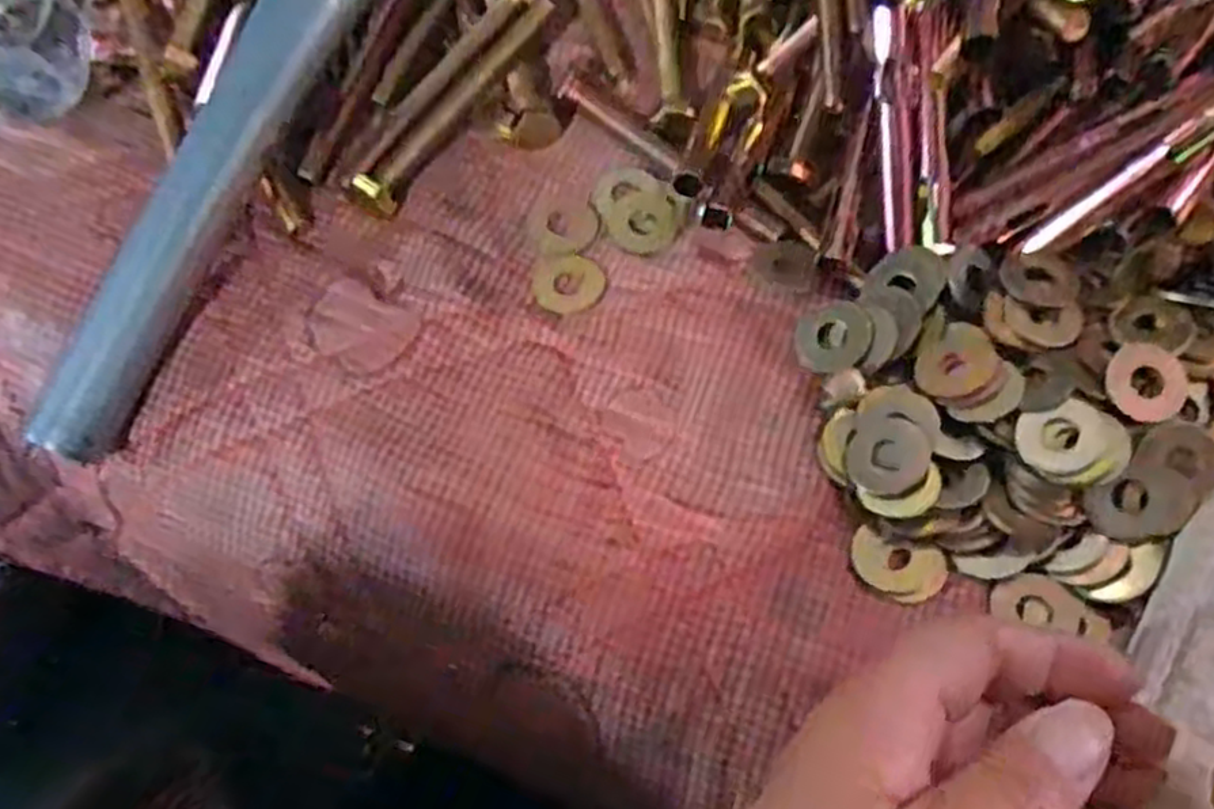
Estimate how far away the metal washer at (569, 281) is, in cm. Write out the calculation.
Edge pixels: (531, 284), (607, 284)
Physical size ≈ 2.6 cm
Size in pixels = 607 − 531 = 76 px
Focal length ≈ 930 px
Distance = focal length × physical size / size in pixels = 930 × 2.6 / 76 = 31.8 cm
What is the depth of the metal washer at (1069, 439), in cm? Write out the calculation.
Edge pixels: (1013, 439), (1112, 439)
Physical size ≈ 2.9 cm
Size in pixels = 1112 − 1013 = 99 px
Distance = focal length × physical size / size in pixels = 930 × 2.9 / 99 = 27.2 cm
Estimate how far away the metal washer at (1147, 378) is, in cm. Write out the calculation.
Edge pixels: (1104, 384), (1190, 384)
Physical size ≈ 2.6 cm
Size in pixels = 1190 − 1104 = 86 px
Distance = focal length × physical size / size in pixels = 930 × 2.6 / 86 = 28.1 cm
